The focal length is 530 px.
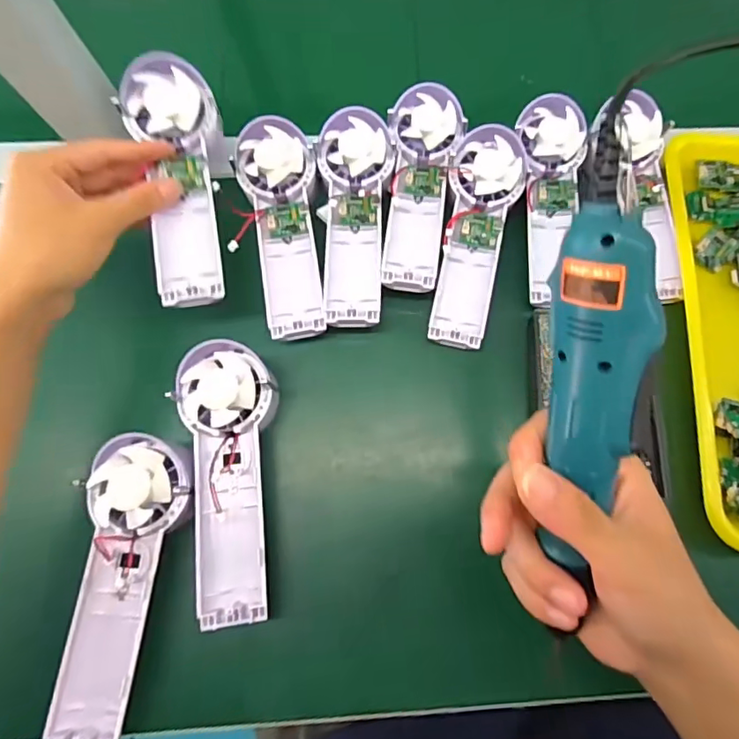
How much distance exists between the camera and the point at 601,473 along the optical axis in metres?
0.23

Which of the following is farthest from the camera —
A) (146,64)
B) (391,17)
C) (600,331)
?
(391,17)

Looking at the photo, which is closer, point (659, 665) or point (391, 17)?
point (659, 665)

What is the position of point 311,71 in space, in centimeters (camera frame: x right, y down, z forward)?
(-10.7, -56.8, 94.8)

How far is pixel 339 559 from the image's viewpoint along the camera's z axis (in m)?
0.39

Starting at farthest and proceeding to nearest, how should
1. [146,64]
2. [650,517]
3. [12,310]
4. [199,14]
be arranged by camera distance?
[199,14] → [146,64] → [12,310] → [650,517]

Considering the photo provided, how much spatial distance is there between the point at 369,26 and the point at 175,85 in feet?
2.53

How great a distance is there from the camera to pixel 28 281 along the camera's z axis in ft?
1.03

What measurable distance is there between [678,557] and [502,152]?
0.995ft

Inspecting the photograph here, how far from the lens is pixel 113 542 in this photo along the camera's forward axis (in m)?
0.37

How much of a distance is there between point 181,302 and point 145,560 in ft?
0.55

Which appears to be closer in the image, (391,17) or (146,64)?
(146,64)

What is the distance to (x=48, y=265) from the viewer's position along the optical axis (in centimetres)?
32.1

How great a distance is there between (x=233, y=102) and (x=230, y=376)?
71.3cm

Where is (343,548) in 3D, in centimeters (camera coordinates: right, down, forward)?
(-1.5, 11.9, 39.2)

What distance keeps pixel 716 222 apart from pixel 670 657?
347mm

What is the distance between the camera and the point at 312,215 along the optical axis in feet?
1.39

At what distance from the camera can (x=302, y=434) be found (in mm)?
413

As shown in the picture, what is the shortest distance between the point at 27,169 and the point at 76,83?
92 millimetres

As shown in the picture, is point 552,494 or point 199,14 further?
point 199,14

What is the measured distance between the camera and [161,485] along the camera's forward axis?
36.6 centimetres

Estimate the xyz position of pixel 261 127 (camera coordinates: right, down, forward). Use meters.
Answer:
(-0.085, -0.197, 0.414)

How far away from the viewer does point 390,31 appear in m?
0.97
